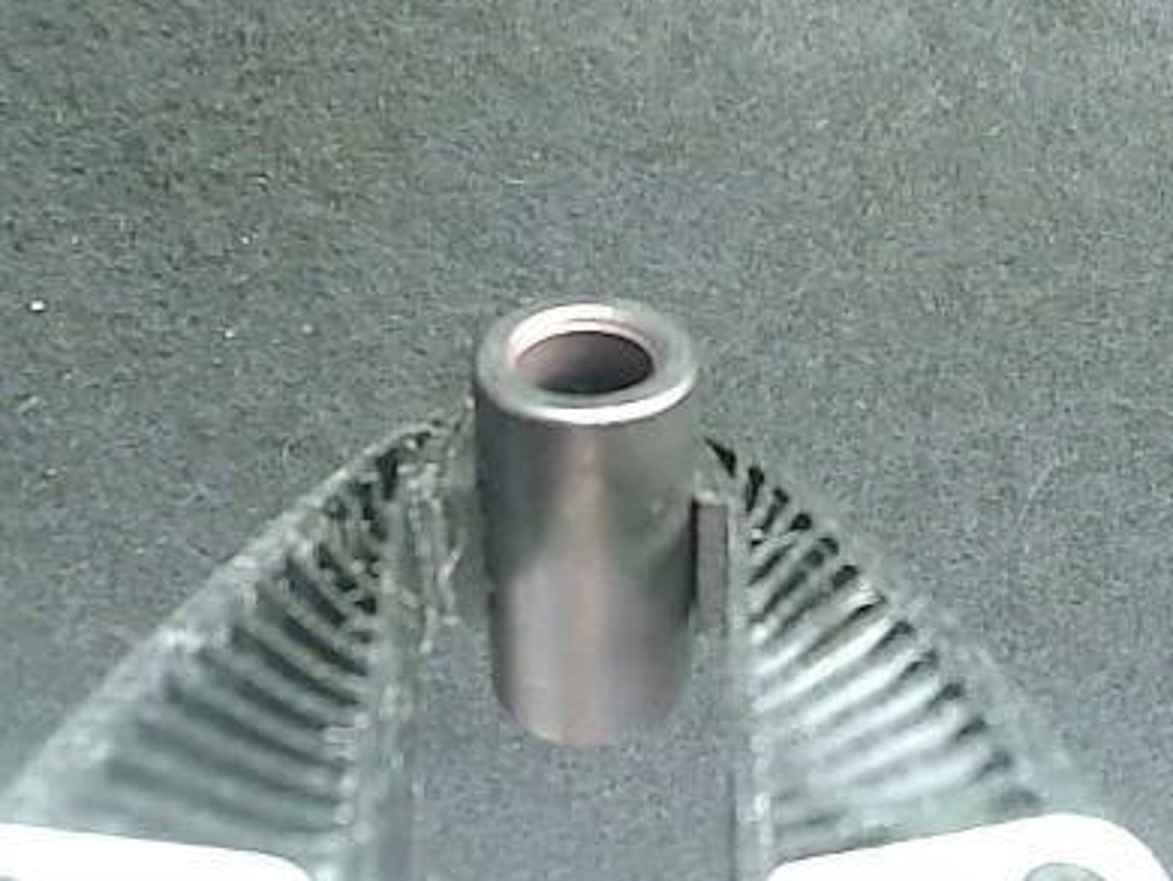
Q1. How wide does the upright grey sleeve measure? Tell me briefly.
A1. Roughly 1.8 centimeters.

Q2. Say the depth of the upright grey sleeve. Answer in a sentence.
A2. I'd estimate 11.3 centimeters.

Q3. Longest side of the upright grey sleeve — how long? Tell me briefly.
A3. around 4.1 centimeters

